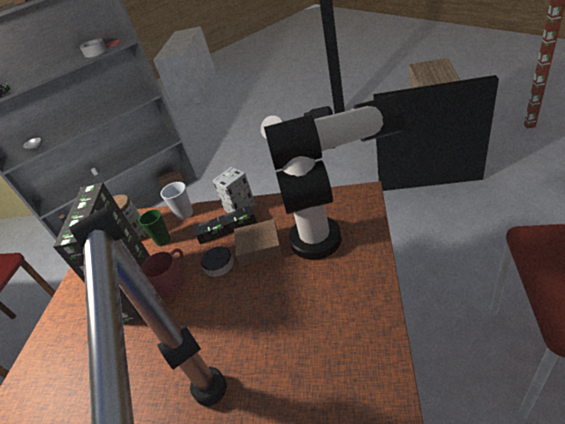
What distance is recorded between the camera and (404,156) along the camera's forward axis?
205.7cm

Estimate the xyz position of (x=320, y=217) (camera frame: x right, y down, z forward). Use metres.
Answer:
(0.092, 0.014, 0.989)

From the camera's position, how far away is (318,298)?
0.955 m

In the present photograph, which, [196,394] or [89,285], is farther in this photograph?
[196,394]

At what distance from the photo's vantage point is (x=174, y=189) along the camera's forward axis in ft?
4.175

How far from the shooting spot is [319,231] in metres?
1.016

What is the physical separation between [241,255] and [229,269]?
56 millimetres

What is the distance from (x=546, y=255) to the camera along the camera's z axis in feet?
3.891

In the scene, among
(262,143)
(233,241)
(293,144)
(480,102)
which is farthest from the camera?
(262,143)

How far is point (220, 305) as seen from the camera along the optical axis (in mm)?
1000

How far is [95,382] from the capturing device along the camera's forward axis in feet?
1.428

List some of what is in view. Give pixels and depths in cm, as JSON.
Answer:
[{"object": "box", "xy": [257, 243], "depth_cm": 106.9}, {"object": "cup", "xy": [155, 228], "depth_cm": 115.2}]

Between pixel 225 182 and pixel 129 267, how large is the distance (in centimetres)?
57.0

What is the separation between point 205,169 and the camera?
2.762 m

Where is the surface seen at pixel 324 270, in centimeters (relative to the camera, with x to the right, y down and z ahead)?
(10.6, 14.8, 101.2)

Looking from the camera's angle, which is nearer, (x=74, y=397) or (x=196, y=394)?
(x=196, y=394)

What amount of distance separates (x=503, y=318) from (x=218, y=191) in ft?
3.937

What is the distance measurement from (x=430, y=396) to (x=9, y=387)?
4.161 feet
